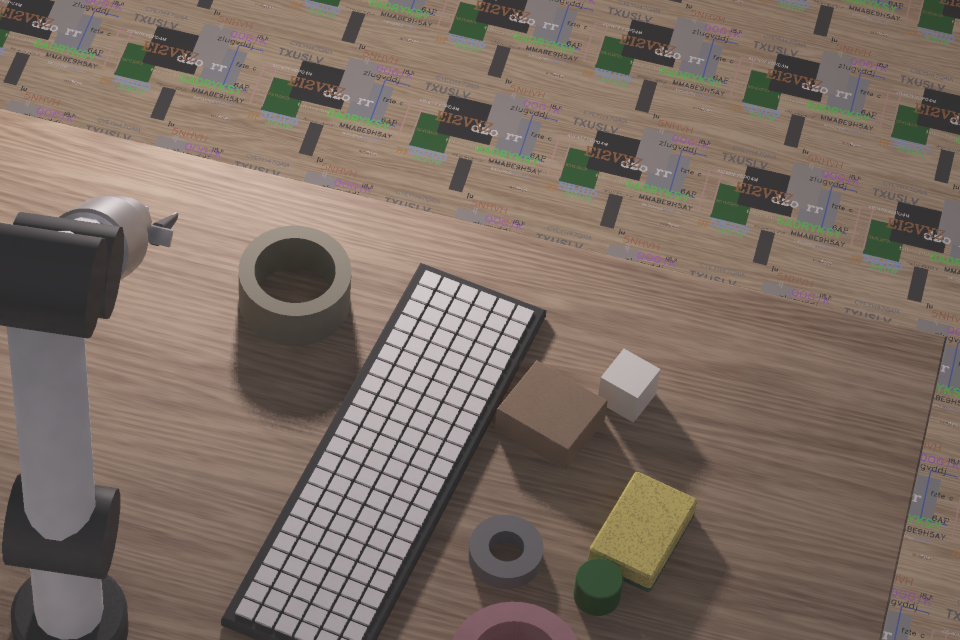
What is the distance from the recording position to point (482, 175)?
4.09 meters

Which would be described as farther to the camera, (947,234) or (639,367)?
(947,234)

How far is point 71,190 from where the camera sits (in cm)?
317.1

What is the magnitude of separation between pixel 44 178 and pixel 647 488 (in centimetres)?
67.1

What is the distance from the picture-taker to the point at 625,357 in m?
3.04

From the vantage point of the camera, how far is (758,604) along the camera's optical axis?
9.651 ft

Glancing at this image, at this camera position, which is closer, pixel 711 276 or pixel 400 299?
pixel 400 299

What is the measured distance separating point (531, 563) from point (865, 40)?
1.51 meters

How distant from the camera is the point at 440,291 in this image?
3.11 metres

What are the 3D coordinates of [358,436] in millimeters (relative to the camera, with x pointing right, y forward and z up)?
(-111, 3003, -106)

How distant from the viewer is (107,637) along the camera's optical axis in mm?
2843

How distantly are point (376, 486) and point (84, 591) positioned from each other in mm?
314

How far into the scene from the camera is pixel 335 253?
10.120ft

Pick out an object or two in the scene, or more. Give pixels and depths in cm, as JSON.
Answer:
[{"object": "keyboard", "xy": [386, 464], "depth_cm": 299.0}]

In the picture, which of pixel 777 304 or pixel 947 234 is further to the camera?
pixel 947 234

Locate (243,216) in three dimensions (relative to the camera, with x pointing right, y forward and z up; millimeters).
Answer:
(-227, 3165, 99)

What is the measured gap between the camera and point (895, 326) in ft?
10.28

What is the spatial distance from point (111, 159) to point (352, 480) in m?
0.44
